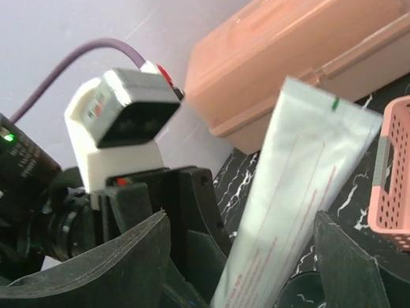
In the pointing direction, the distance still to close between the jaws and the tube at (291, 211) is 0.7 cm.
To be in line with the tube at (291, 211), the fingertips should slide 2.9 cm right.
